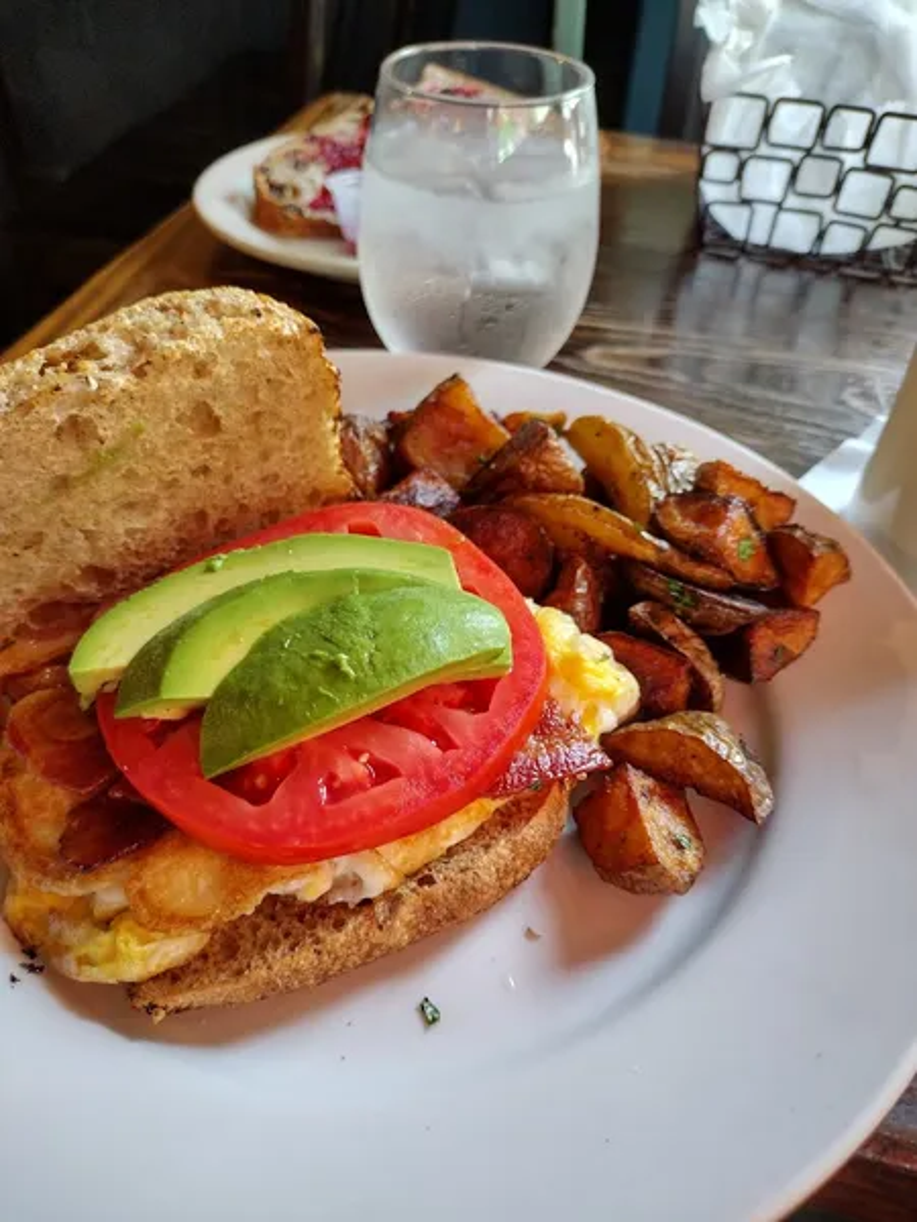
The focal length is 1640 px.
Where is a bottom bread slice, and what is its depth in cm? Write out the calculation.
Location: (361, 927)
Edge pixels: (141, 1009), (561, 829)
Size in the image = √((561 − 141)² + (1009 − 829)²) = 457 px
Real size ≈ 9.7 cm
Depth = focal length × real size / size in the image = 1640 × 9.7 / 457 = 34.8 cm
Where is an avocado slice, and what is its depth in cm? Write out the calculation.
Location: (229, 575)
Edge pixels: (78, 644), (445, 550)
Size in the image = √((445 − 78)² + (644 − 550)²) = 379 px
Real size ≈ 8.2 cm
Depth = focal length × real size / size in the image = 1640 × 8.2 / 379 = 35.5 cm
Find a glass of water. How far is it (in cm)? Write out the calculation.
Location: (481, 198)
Edge pixels: (469, 353), (490, 43)
Size in the image = √((490 − 469)² + (353 − 43)²) = 311 px
Real size ≈ 9.0 cm
Depth = focal length × real size / size in the image = 1640 × 9.0 / 311 = 47.5 cm
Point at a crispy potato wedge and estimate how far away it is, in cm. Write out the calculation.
Location: (614, 536)
Edge pixels: (512, 497), (734, 583)
Size in the image = √((734 − 512)² + (583 − 497)²) = 238 px
Real size ≈ 5.9 cm
Depth = focal length × real size / size in the image = 1640 × 5.9 / 238 = 40.7 cm
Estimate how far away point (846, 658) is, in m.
0.403
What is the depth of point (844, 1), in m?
0.548
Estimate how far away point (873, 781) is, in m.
0.373
